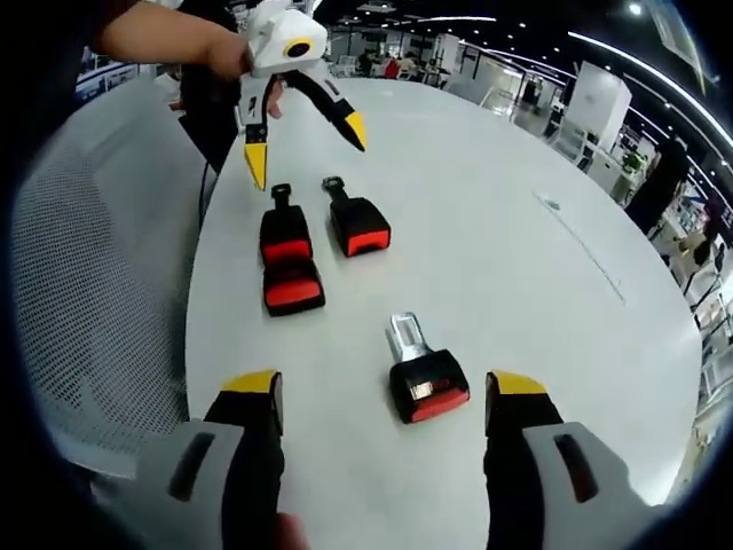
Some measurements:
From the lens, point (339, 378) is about 17.5 cm away.
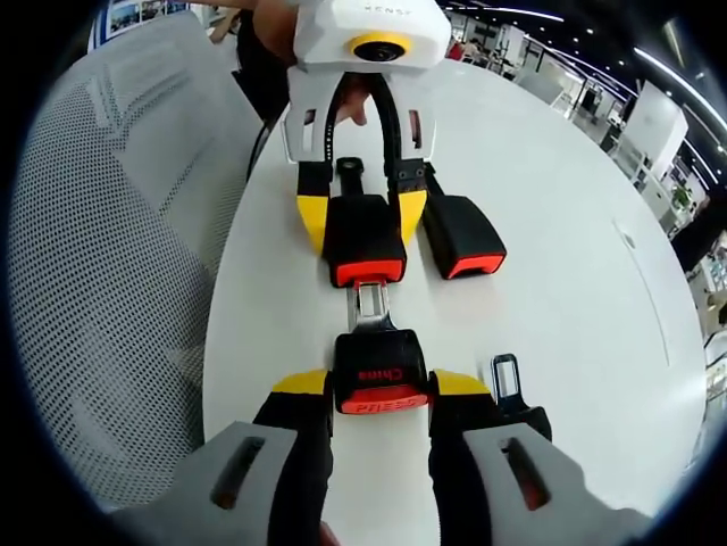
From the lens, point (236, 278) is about 16.3 cm away.
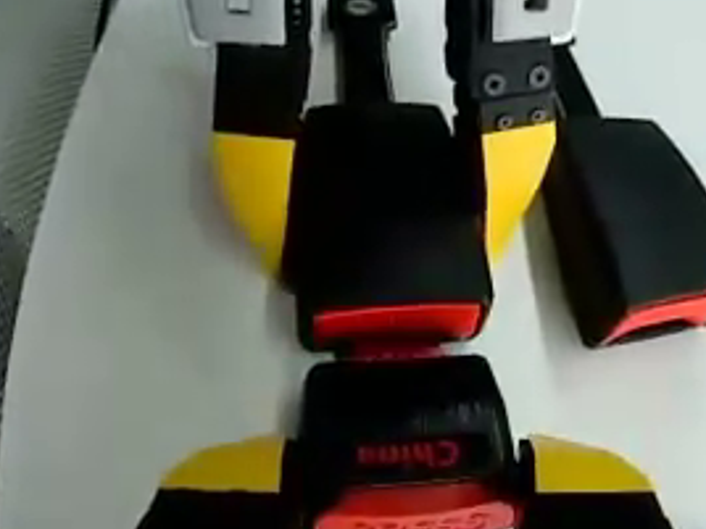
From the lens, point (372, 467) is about 11.5 cm away.
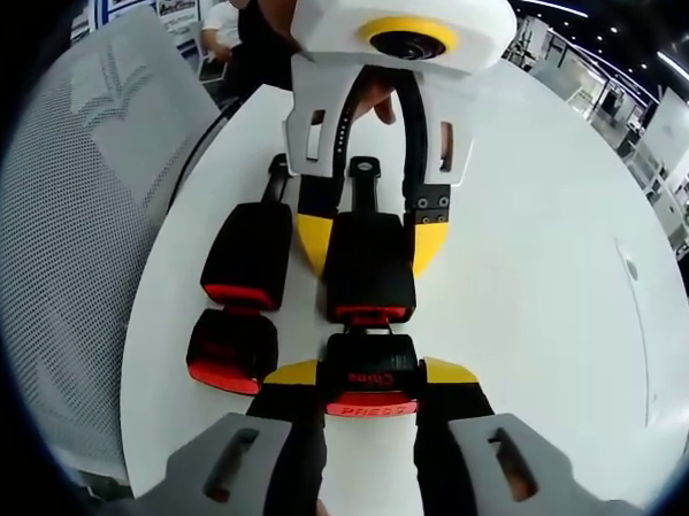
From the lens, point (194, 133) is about 23.5 cm away.
